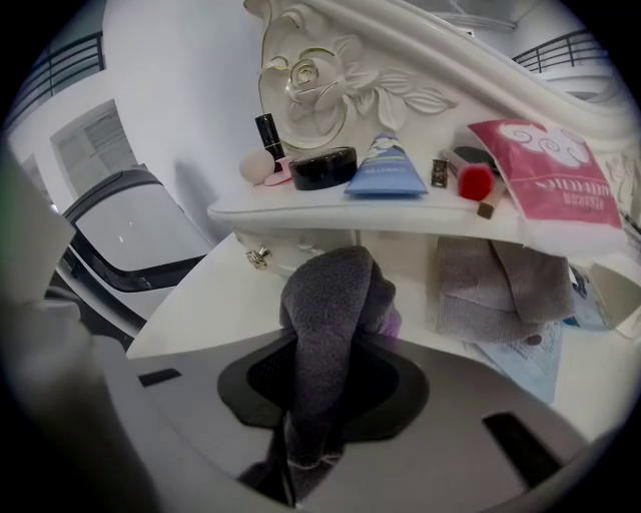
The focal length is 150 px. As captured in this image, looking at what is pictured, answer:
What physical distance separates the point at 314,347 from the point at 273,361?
2.2 cm

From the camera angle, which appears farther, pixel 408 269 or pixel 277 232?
pixel 408 269

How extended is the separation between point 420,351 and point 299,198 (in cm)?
10.9

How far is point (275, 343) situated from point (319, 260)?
5.8 centimetres

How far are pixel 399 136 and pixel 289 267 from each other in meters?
0.17

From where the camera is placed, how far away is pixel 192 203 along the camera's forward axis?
21.50 inches

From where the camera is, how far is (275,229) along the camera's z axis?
11.7cm

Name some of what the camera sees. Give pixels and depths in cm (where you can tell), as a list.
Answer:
- round black compact (325, 167): 8.4 cm
- pink packet (545, 186)
- blue tube (386, 171): 6.8 cm
- upright lipstick (267, 135): 14.3 cm
- small shelf (301, 211): 8.2 cm
- pink sponge (254, 167): 14.6 cm

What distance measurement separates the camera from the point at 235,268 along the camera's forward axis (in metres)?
0.21

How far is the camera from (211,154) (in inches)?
12.22

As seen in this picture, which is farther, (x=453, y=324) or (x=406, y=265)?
(x=406, y=265)

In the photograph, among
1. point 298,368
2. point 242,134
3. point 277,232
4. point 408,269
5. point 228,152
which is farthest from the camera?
point 228,152

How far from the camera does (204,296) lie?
181 millimetres

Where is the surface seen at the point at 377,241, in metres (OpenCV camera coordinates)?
(0.064, -0.017, 0.175)

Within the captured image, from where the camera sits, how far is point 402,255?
0.503 feet

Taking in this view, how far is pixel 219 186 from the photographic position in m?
0.39

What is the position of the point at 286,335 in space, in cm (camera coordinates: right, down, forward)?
(-2.2, 4.8, 8.5)

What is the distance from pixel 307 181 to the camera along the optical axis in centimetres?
9.2
